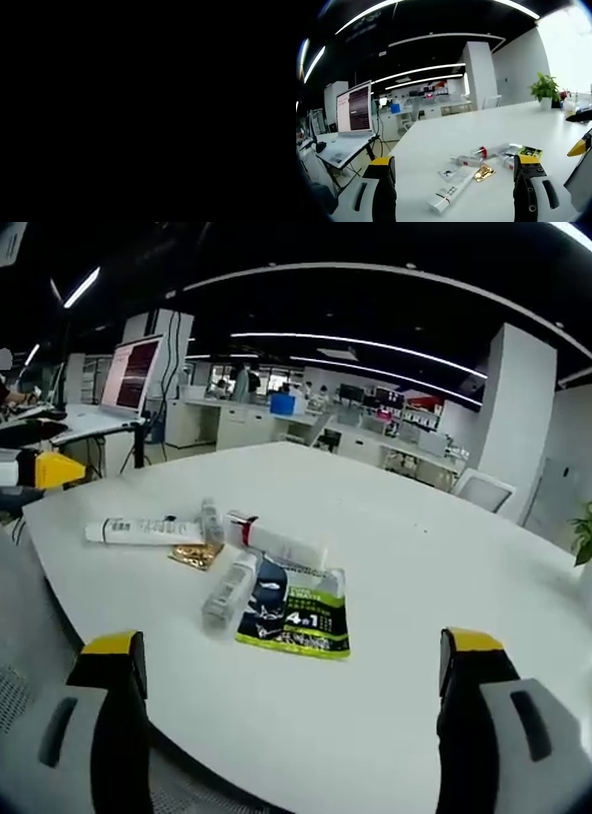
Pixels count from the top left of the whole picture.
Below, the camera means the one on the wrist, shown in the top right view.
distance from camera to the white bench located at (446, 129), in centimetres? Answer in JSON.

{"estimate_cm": 73.5}

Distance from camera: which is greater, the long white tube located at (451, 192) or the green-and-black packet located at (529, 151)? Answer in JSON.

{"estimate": "green-and-black packet"}

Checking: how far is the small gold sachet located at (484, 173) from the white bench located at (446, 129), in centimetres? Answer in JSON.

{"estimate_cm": 49.7}

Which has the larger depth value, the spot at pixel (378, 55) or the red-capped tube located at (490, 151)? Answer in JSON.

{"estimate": "spot at pixel (378, 55)"}

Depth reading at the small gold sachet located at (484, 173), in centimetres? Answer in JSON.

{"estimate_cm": 25.0}

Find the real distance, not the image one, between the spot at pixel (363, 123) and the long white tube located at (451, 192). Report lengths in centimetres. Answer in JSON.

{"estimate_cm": 44.4}

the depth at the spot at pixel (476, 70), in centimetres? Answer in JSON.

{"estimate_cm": 254.6}

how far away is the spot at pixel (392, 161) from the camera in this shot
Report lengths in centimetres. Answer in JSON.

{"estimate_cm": 9.6}

